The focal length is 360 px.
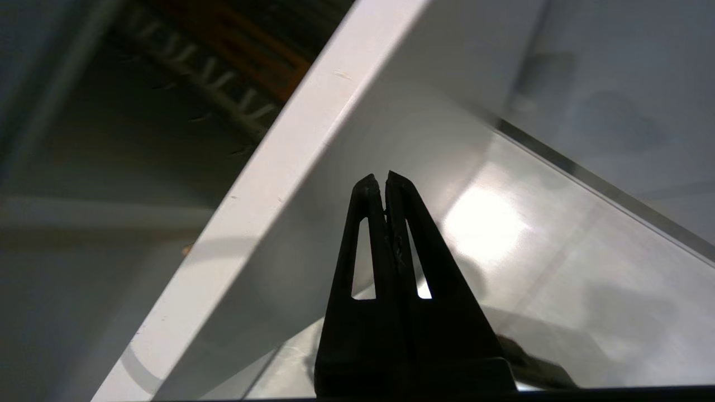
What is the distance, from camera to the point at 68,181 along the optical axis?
0.702 feet

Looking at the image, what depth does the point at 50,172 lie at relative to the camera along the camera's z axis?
7.99 inches

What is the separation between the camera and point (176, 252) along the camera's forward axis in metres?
0.318

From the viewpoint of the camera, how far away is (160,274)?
31.3cm

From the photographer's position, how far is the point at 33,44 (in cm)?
14.8

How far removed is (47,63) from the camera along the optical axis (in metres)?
0.158

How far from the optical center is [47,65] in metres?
0.158

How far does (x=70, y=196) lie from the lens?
0.215 meters

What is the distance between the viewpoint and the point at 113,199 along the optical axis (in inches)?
9.53
